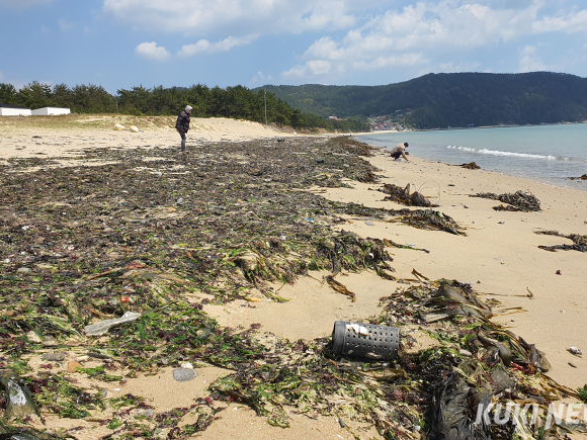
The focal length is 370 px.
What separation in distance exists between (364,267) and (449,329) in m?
1.59

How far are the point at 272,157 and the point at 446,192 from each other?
8631mm

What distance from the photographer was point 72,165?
428 inches

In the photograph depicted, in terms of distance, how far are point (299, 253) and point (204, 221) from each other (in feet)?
6.44

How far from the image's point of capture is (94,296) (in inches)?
124

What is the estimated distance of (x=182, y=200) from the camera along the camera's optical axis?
7.38 meters

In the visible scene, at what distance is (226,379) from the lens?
2.41 metres

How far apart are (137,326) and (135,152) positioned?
533 inches

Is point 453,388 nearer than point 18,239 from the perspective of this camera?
Yes

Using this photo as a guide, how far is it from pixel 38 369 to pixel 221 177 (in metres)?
8.52

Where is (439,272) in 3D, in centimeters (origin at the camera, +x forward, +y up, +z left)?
(477, -68, -188)

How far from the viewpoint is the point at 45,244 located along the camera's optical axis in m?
4.53

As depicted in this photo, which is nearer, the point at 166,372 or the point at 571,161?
the point at 166,372

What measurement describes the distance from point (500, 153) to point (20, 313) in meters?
32.3

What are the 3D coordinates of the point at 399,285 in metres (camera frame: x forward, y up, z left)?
(4.30, -0.76, -1.22)

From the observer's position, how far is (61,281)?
343cm

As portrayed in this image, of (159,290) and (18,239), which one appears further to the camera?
(18,239)

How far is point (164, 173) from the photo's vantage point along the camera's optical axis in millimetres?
10474

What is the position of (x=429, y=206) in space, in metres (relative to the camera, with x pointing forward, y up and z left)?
(8.75, 0.31, -3.21)

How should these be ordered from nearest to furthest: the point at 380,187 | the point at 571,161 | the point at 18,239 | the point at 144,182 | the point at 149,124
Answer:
1. the point at 18,239
2. the point at 144,182
3. the point at 380,187
4. the point at 571,161
5. the point at 149,124

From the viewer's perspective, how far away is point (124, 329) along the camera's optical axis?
2.86 meters

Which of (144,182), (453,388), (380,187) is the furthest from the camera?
(380,187)

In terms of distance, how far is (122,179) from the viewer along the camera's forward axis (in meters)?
9.14
